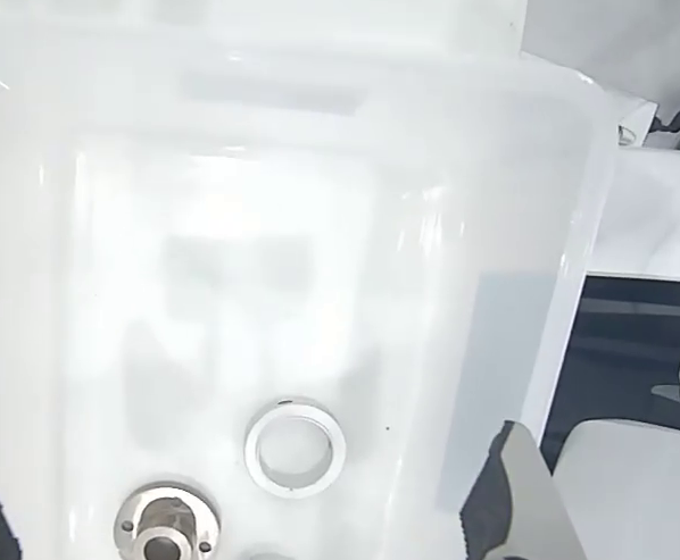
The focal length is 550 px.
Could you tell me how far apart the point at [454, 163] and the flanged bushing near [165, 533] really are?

216 mm

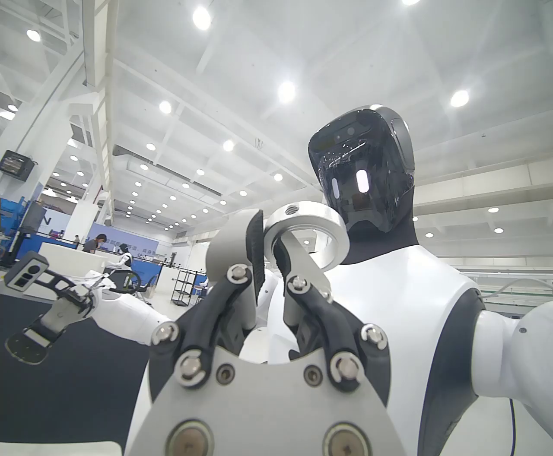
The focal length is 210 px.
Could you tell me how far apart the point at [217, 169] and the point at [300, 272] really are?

6753 mm

